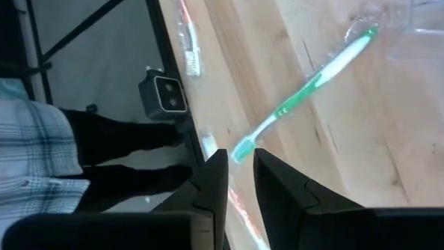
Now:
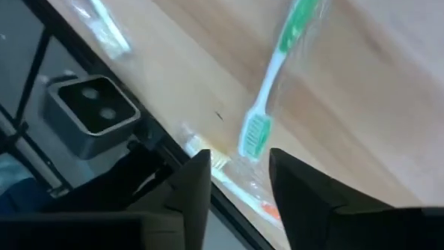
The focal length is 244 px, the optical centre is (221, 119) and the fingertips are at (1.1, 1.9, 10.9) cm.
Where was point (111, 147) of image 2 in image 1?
[166, 119]
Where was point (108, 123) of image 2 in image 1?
[171, 107]
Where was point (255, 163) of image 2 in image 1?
[236, 164]
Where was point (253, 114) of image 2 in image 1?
[247, 138]
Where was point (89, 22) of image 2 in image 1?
[185, 50]
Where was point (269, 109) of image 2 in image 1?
[256, 140]
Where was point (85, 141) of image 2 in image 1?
[156, 110]
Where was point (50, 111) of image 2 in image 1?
[147, 87]
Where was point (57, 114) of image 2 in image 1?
[150, 90]
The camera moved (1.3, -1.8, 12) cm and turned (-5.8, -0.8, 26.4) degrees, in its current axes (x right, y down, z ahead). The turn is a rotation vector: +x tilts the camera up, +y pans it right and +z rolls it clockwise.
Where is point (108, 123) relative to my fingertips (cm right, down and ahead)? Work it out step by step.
In image 1: (171, 107)
Lens distortion: small
Without the rotation = (171, 107) rotated by (5.8, 0.8, -26.4) degrees = (168, 106)
Disparity in x = 168 - 108 = 60 px
Pixels from centre = 168 - 221 = -53 px
Depth = (focal length * move right - pixels from centre * move ahead) / disparity = (244 * 1.3 - (-53) * 12) / 60 = (317.2 - (-636)) / 60 = 953.2 / 60 = 15.9 cm
Right of the camera = (x - centre x) * depth / focal length = (108 - 221) * 15.9 / 244 = -7.4 cm
Down from the camera = (y - centre y) * depth / focal length = (123 - 119) * 15.9 / 244 = 0.3 cm
Offset = (right, down, depth) - fingertips = (-7.4, 0.3, 15.9) - (1.1, 1.9, 10.9) = (-8.5, -1.6, 5.0) cm
Between the fingers? no
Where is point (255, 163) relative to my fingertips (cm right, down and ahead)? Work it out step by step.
In image 1: (236, 164)
Lens distortion: small
Without the rotation = (236, 164) rotated by (5.8, 0.8, -26.4) degrees = (252, 128)
Disparity in y = 128 - 163 = -35 px
Pixels from centre = 128 - 119 = 9 px
Depth = (focal length * move down - pixels from centre * move ahead) / disparity = (244 * (-1.8) - 9 * 12) / (-35) = (-439.2 - 108) / (-35) = -547.2 / (-35) = 15.6 cm
Right of the camera = (x - centre x) * depth / focal length = (255 - 221) * 15.6 / 244 = 2.2 cm
Down from the camera = (y - centre y) * depth / focal length = (163 - 119) * 15.6 / 244 = 2.8 cm
Offset = (right, down, depth) - fingertips = (2.2, 2.8, 15.6) - (1.1, 1.9, 10.9) = (1.1, 0.9, 4.7) cm
Between the fingers? no
